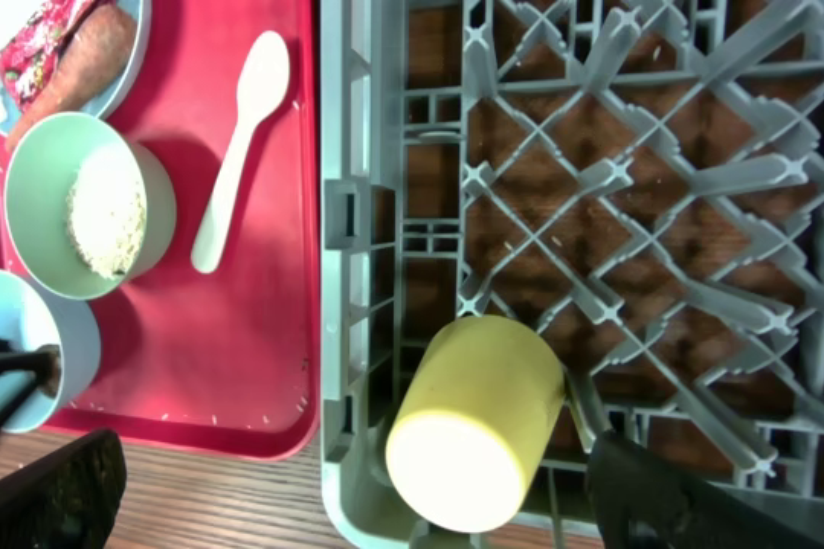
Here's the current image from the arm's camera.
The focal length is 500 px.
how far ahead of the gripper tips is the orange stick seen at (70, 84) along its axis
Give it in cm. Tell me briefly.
Around 26.8 cm forward.
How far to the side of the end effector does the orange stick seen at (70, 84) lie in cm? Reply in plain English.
18.7 cm left to line up with the orange stick seen at (70, 84).
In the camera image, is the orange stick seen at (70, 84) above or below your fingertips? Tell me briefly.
The orange stick seen at (70, 84) appears above the fingertips in the camera image.
